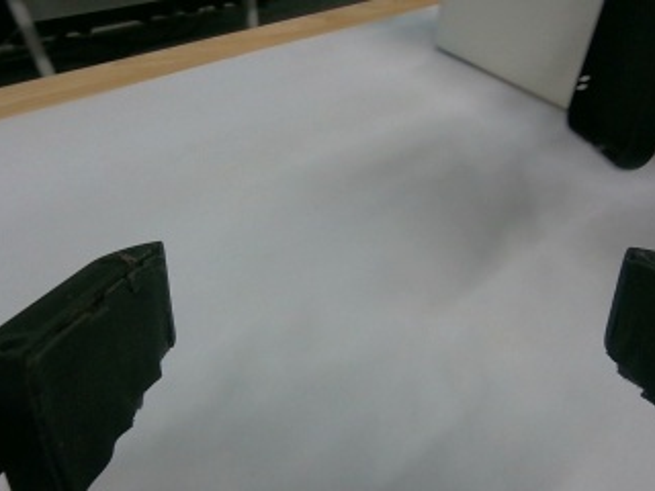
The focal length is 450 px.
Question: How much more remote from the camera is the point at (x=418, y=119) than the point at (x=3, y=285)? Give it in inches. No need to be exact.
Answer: 5

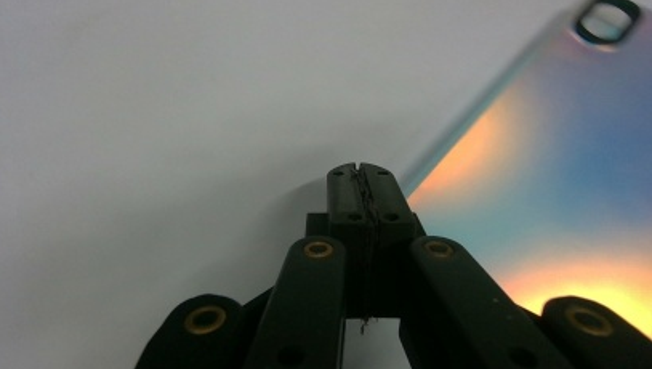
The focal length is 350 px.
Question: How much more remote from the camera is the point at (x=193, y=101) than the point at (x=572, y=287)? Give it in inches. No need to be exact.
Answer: 1

